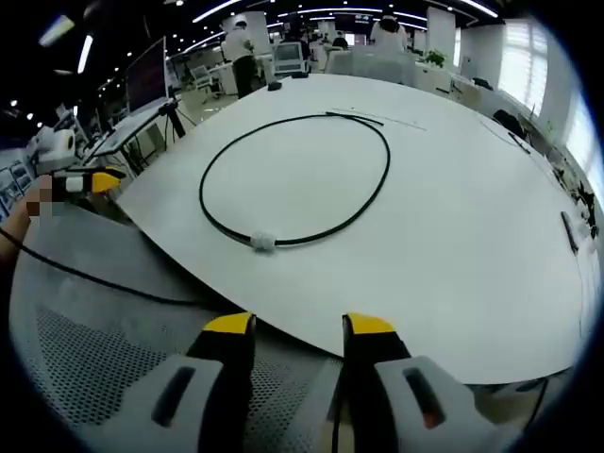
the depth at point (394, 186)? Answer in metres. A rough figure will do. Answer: Estimated at 0.31 metres.
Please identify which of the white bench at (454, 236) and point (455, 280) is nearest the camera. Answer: Point (455, 280) is closer.
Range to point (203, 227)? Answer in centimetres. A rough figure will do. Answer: 30 centimetres.
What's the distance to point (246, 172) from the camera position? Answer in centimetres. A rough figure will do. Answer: Approximately 37 centimetres.
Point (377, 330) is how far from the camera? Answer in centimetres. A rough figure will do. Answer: Depth: 9 centimetres.
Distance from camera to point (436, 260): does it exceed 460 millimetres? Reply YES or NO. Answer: NO.
